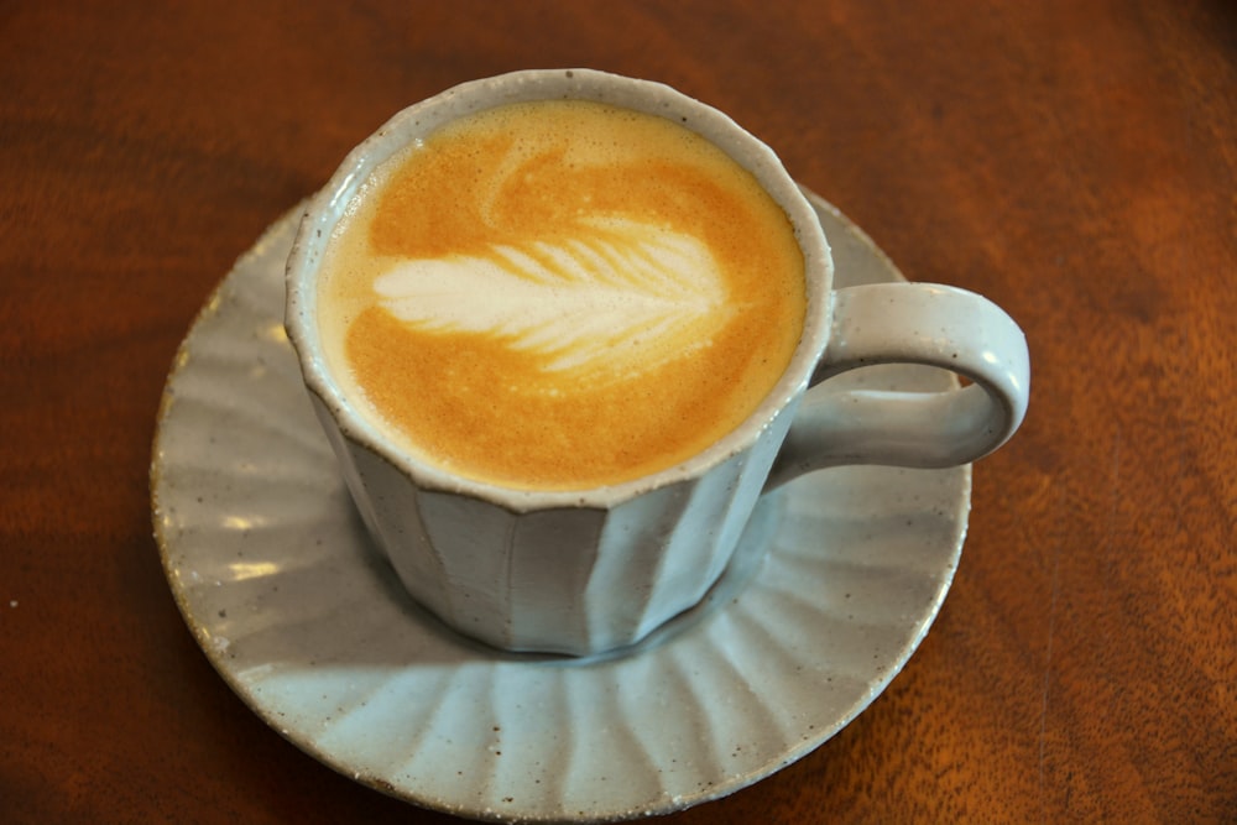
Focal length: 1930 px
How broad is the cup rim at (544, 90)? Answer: 8.6 centimeters
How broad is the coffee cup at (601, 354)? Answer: 9.1 centimeters
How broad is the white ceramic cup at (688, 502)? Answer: 8.5 centimeters
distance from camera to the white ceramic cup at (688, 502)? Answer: 29.0 centimeters
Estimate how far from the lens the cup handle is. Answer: 31.4 centimeters
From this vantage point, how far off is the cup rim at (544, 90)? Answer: 32.6 centimeters
